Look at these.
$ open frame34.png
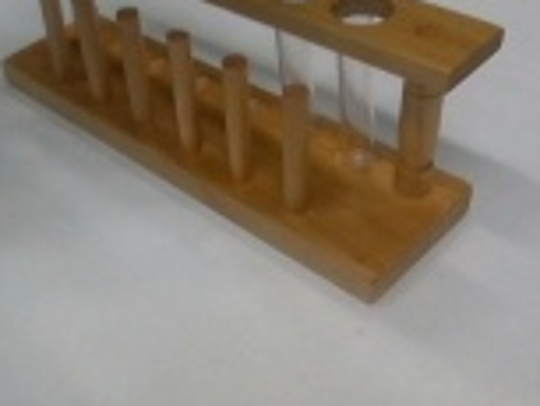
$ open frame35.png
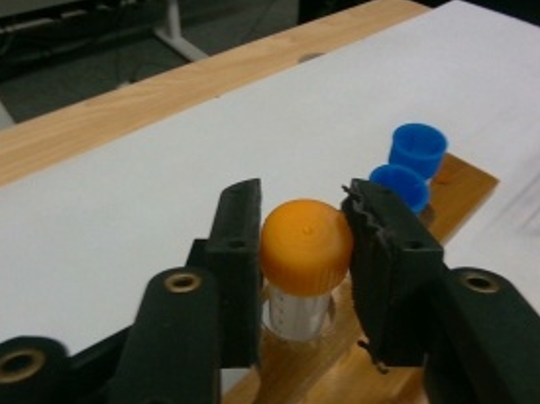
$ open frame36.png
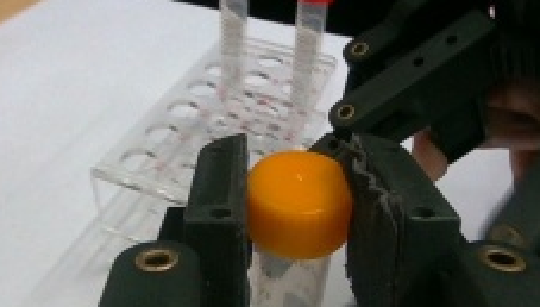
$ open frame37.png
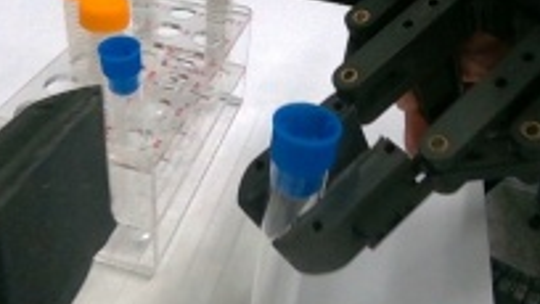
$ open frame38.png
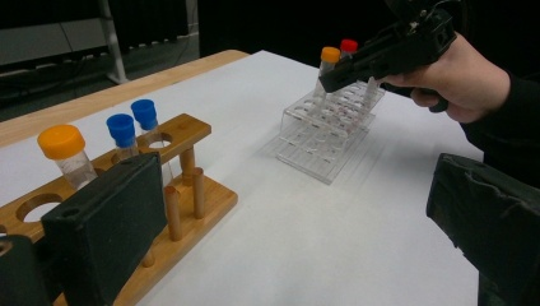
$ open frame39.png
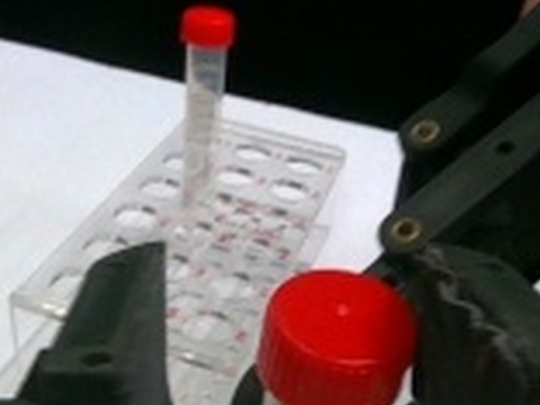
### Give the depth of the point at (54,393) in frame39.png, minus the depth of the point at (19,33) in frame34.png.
-0.379 m.

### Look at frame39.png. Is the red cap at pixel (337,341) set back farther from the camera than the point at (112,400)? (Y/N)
Y.

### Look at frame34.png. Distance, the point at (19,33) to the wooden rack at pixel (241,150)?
0.216 m.

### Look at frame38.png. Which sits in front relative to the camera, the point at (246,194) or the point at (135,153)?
The point at (135,153).

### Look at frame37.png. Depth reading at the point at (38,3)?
0.474 m.

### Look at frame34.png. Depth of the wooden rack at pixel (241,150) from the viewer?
0.313 m.

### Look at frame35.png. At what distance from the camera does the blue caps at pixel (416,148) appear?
0.129 m.

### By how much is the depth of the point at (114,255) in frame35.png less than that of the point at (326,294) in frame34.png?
0.056 m.

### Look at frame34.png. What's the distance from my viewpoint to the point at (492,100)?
0.390 m.

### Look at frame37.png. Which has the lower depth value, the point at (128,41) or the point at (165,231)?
The point at (128,41).

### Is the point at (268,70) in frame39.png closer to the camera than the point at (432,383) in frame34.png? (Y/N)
N.

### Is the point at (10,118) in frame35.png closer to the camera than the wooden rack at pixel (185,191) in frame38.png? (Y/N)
N.

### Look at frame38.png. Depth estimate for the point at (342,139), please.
0.303 m.

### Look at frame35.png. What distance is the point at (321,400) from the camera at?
0.176 m.

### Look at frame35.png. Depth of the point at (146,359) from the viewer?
0.053 m.

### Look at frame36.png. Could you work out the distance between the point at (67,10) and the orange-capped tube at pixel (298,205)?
0.511 m.

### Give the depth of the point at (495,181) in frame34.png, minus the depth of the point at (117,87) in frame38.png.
-0.164 m.

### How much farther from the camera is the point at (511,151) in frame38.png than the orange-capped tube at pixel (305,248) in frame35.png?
0.225 m.

